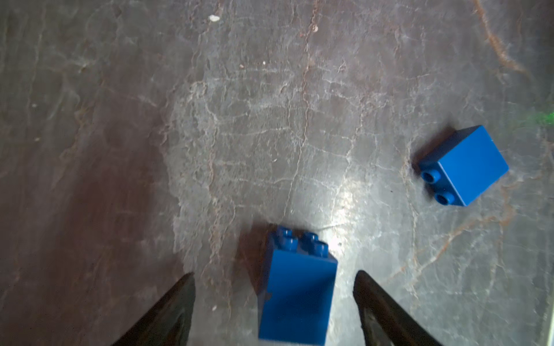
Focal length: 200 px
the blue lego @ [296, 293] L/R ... right
